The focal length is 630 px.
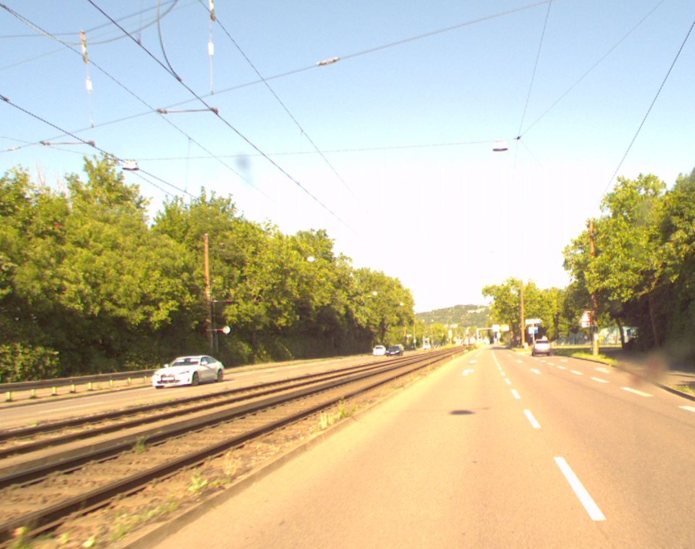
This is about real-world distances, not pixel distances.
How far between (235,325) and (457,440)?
57.6m

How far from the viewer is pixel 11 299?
1327 inches

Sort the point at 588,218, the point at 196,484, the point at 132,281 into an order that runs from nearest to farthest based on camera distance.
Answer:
the point at 196,484, the point at 132,281, the point at 588,218

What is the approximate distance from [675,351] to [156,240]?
3705 centimetres

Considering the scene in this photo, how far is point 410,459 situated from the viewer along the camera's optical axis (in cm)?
783

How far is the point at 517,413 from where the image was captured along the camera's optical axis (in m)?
12.4

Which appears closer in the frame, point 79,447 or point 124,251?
point 79,447

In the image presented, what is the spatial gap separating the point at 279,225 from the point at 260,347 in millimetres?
13437

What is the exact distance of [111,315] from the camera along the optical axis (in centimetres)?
4192

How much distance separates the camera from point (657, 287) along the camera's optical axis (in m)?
39.8

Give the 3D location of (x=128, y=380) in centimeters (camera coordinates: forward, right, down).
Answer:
(3535, -1069, 554)

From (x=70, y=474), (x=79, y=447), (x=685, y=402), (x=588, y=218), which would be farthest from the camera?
(x=588, y=218)

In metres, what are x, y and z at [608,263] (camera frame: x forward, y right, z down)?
(45.74, 20.17, -0.99)

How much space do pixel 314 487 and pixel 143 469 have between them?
251 centimetres

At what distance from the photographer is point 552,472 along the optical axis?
655 cm

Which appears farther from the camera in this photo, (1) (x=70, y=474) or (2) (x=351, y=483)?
(1) (x=70, y=474)

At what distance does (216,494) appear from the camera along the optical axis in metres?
6.24

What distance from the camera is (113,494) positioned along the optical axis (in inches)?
256

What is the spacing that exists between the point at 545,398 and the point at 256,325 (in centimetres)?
5364

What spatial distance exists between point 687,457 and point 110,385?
30.7m

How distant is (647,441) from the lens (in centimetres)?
813

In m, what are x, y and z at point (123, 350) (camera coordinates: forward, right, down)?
(44.75, -13.73, 5.10)
